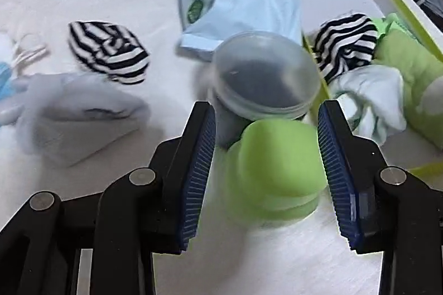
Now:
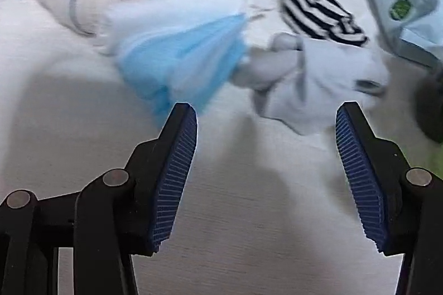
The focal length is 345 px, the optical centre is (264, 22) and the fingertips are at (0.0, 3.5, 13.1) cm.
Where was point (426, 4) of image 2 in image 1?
[211, 0]
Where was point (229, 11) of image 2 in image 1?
out of view
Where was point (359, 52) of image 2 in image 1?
[85, 81]
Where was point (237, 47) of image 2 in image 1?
[2, 93]
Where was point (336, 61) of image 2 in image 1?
[56, 95]
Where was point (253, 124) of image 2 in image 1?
[22, 159]
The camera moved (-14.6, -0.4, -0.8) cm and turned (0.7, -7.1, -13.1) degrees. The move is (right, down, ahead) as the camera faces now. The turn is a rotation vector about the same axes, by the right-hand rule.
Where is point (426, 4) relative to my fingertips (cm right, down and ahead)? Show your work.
In image 1: (211, 0)
Lens distortion: too large to triangulate
Depth: about 27.9 cm
Right of the camera: about 14.2 cm
Down from the camera: about -1.6 cm
From the fingertips = (right, down, depth) - fingertips = (14.2, -1.6, 27.9) - (0.0, 3.5, 13.1) = (14.2, -5.1, 14.8) cm
If I closed now, would that point be between the fingertips? no
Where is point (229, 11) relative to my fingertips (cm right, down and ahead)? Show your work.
In image 1: out of view, so can't triangulate
Depth: about 21.7 cm
Right of the camera = (x - centre x) * depth / focal length = (229 - 264) * 21.7 / 345 = -2.2 cm
Down from the camera = (y - centre y) * depth / focal length = (11 - 22) * 21.7 / 345 = -0.7 cm
From the fingertips = (right, down, depth) - fingertips = (-2.2, -0.7, 21.7) - (0.0, 3.5, 13.1) = (-2.2, -4.2, 8.6) cm
If I closed now, would that point be between the fingertips? no
